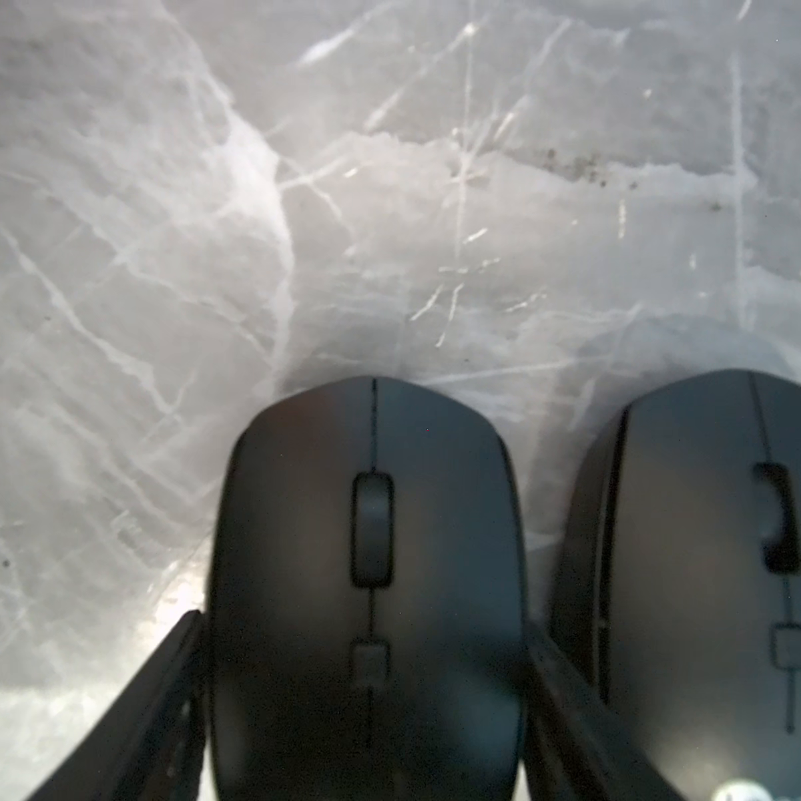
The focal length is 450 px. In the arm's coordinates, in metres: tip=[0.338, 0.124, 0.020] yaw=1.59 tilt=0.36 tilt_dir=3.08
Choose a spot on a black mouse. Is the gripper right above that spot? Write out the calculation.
Black mouse: at (366, 521)
Where the gripper would land: (383, 647)
Gap right in the picture ≈ -0.003 m
Gap up in the picture ≈ 0.030 m
Picture right, in the arm's axes = (cos(yaw), sin(yaw)) = (cos(1.59), sin(1.59)) = (-0.019, 1.000)
Picture up, in the arm's axes = (-sin(yaw), cos(yaw)) = (-1.000, -0.019)
Move = gap right · picture right + gap up · picture up = -0.003 · (-0.019, 1.000) + 0.030 · (-1.000, -0.019) = (-0.030, -0.004) m
Goal = tip + move = (0.338, 0.124) + (-0.030, -0.004) = (0.308, 0.120) m
Distance to move = √((-0.030)² + (-0.004)²) = 0.030 m
Lined up (within 0.02 m)? 0.030 ≥ 0.02, so no
